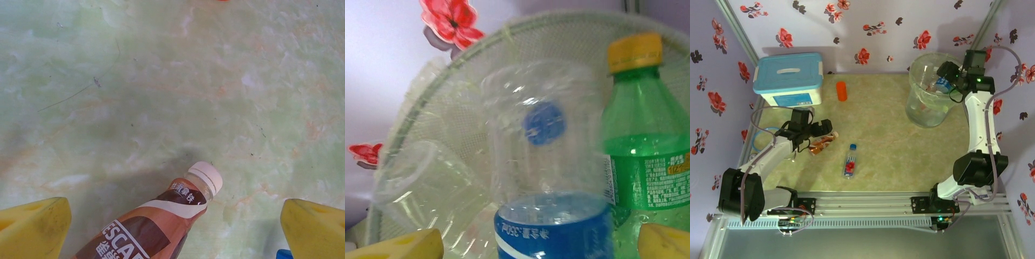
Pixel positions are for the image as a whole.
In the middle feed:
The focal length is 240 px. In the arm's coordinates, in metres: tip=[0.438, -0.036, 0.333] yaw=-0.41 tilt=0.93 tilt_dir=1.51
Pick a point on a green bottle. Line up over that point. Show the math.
Green bottle: pixel (651, 175)
Where the gripper would land: (552, 238)
Offset right in the image: about 0.046 m
Offset up in the image: about 0.031 m
Image right, in the arm's axes = (cos(yaw), sin(yaw)) = (cos(-0.41), sin(-0.41)) = (0.917, -0.399)
Image up, in the arm's axes = (-sin(yaw), cos(yaw)) = (0.399, 0.917)
Move = offset right * image right + offset up * image up = 0.046 * (0.917, -0.399) + 0.031 * (0.399, 0.917) = (0.055, 0.010) m
Target = tip + move = (0.438, -0.036) + (0.055, 0.010) = (0.493, -0.026) m
Length of the move = sqrt(0.055^2 + 0.010^2) = 0.056 m
Already lined up (within 0.02 m)? 0.056 >= 0.02, so no
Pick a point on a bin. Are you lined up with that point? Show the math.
Bin: pixel (539, 36)
Where the gripper would land: (552, 238)
Offset right in the image: about -0.014 m
Offset up in the image: about 0.157 m
Image right, in the arm's axes = (cos(yaw), sin(yaw)) = (cos(-0.41), sin(-0.41)) = (0.917, -0.399)
Image up, in the arm's axes = (-sin(yaw), cos(yaw)) = (0.399, 0.917)
Move = offset right * image right + offset up * image up = -0.014 * (0.917, -0.399) + 0.157 * (0.399, 0.917) = (0.050, 0.150) m
Target = tip + move = (0.438, -0.036) + (0.050, 0.150) = (0.488, 0.114) m
Length of the move = sqrt(0.050^2 + 0.150^2) = 0.158 m
Lined up (within 0.02 m)? 0.158 >= 0.02, so no
